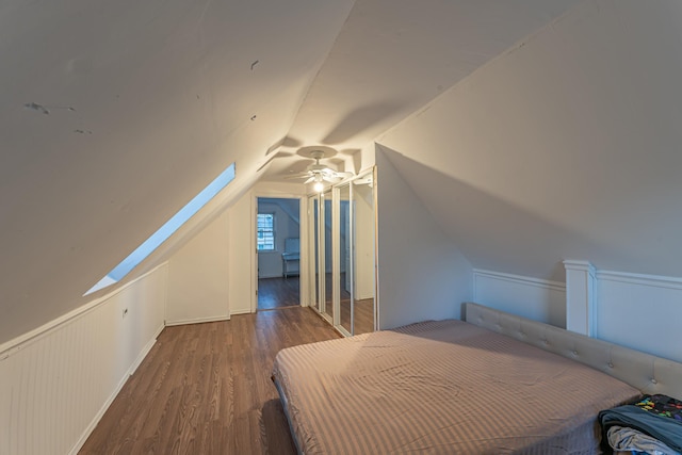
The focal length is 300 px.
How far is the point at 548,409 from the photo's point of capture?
1593 millimetres

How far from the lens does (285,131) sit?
2.30 m

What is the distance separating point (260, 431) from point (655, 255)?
9.02 feet

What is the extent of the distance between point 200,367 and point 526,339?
302 cm

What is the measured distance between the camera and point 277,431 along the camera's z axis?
1.99 m

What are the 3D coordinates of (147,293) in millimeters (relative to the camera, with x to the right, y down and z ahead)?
(-2147, 734, 3293)

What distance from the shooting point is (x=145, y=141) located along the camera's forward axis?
79cm

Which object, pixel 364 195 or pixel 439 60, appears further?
pixel 364 195

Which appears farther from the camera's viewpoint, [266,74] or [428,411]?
[428,411]

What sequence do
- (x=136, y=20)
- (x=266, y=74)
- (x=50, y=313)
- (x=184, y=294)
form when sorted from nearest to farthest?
1. (x=136, y=20)
2. (x=266, y=74)
3. (x=50, y=313)
4. (x=184, y=294)

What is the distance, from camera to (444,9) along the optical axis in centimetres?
112

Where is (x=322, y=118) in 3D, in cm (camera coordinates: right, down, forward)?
(-14, -80, 219)

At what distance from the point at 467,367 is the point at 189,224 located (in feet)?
8.11

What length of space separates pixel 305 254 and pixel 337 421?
3.63 meters

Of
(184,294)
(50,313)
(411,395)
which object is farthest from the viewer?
(184,294)

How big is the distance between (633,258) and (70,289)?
321 centimetres

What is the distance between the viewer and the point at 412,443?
1.35m

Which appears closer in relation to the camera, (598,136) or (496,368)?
(598,136)

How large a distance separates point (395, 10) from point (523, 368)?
2.30m

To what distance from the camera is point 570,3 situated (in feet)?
3.58

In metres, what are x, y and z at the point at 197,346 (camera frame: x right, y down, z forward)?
(-1.63, 1.36, 3.38)

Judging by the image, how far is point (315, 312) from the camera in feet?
15.6

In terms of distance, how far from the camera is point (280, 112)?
1.72 metres
